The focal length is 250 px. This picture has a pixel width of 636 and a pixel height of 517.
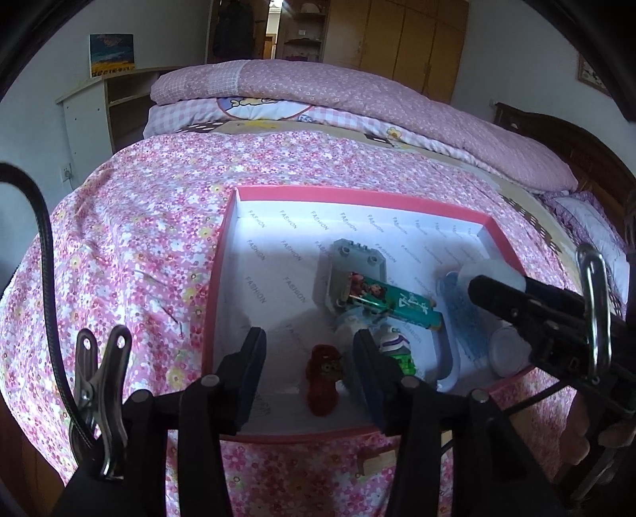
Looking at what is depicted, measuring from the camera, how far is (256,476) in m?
0.098

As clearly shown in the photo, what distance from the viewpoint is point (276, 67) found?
1.740 ft

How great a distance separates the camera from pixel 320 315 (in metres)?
0.159

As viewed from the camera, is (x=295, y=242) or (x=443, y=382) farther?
(x=295, y=242)

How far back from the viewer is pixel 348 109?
586 mm

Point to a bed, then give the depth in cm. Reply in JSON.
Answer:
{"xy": [158, 222], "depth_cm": 18.3}

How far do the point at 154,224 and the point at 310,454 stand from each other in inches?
8.30

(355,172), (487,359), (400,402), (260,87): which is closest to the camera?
(400,402)

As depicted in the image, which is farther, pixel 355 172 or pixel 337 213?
pixel 355 172

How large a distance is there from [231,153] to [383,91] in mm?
572

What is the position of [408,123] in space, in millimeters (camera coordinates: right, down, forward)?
(306, -456, 598)

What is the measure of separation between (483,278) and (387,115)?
0.673 metres

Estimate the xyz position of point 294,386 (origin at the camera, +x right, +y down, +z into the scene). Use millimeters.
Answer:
(-8, 66, 131)

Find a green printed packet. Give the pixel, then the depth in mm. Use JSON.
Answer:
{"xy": [393, 300], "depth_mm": 152}

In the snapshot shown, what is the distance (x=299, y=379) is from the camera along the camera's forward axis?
13.3 centimetres

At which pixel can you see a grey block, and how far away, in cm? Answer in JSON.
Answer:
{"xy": [359, 260], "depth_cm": 18.0}

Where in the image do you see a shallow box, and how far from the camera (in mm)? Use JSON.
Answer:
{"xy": [357, 196], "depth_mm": 202}

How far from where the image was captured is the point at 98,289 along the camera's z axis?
0.448ft

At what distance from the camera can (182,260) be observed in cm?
17.3

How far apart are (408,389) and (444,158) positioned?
82.8cm

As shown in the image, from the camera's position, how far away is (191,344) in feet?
0.448

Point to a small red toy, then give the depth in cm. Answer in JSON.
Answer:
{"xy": [324, 379], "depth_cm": 12.4}

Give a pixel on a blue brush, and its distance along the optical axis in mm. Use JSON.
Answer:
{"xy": [465, 313], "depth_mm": 162}
